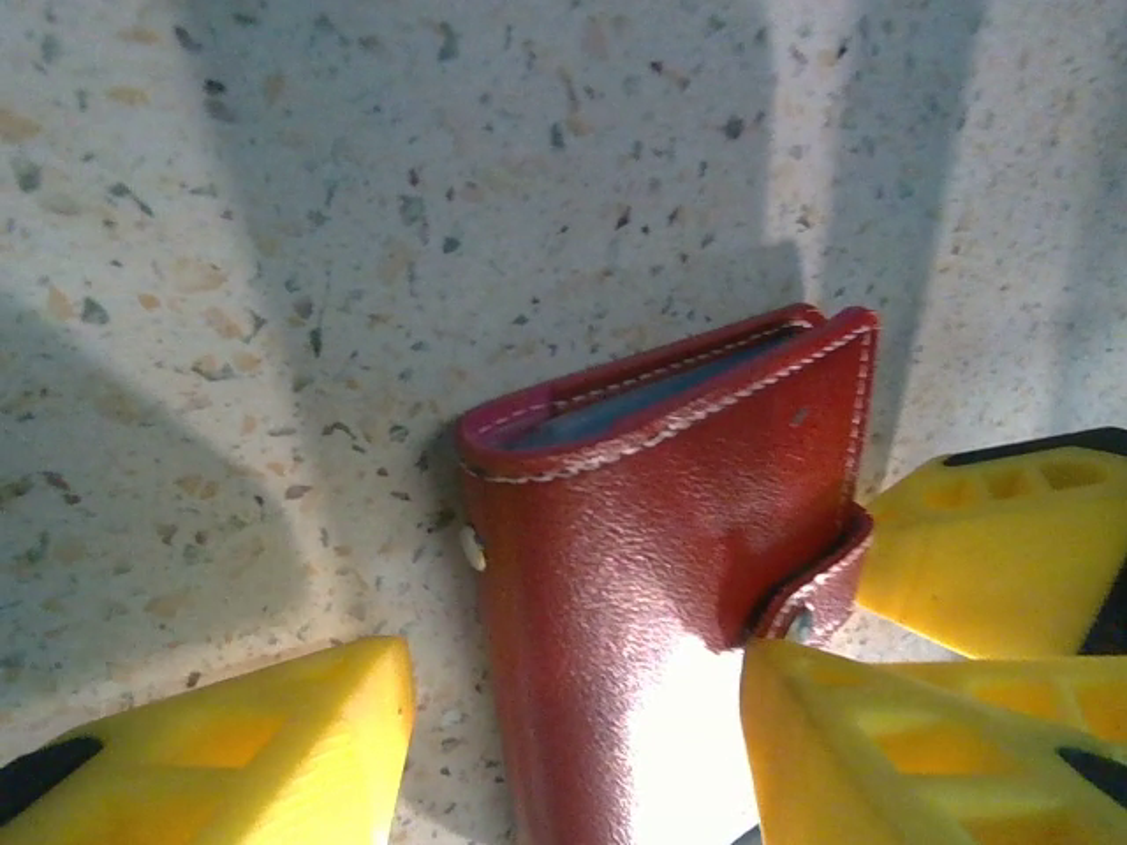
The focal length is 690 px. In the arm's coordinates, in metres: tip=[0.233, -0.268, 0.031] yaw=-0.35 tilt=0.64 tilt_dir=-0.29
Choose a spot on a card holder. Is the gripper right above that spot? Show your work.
Card holder: at (652, 564)
Going straight down, the gripper lands at: (565, 666)
Gap right in the picture ≈ 0.014 m
Gap up in the picture ≈ 0.012 m
Picture right, in the arm's axes = (cos(yaw), sin(yaw)) = (cos(-0.35), sin(-0.35)) = (0.939, -0.343)
Picture up, in the arm's axes = (-sin(yaw), cos(yaw)) = (0.343, 0.939)
Move = gap right × picture right + gap up × picture up = 0.014 × (0.939, -0.343) + 0.012 × (0.343, 0.939) = (0.017, 0.006) m
New position = tip + move = (0.233, -0.268) + (0.017, 0.006) = (0.250, -0.262) m
Length of the move = √(0.017² + 0.006²) = 0.018 m
Lined up (within 0.02 m)? 0.018 < 0.02, so yes
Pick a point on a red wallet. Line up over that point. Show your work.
Red wallet: at (670, 511)
Going straight down, the gripper lands at: (565, 666)
Gap right in the picture ≈ 0.016 m
Gap up in the picture ≈ 0.021 m
Picture right, in the arm's axes = (cos(yaw), sin(yaw)) = (cos(-0.35), sin(-0.35)) = (0.939, -0.343)
Picture up, in the arm's axes = (-sin(yaw), cos(yaw)) = (0.343, 0.939)
Move = gap right × picture right + gap up × picture up = 0.016 × (0.939, -0.343) + 0.021 × (0.343, 0.939) = (0.022, 0.014) m
New position = tip + move = (0.233, -0.268) + (0.022, 0.014) = (0.255, -0.254) m
Length of the move = √(0.022² + 0.014²) = 0.026 m
Already lined up (within 0.02 m)? 0.026 ≥ 0.02, so no
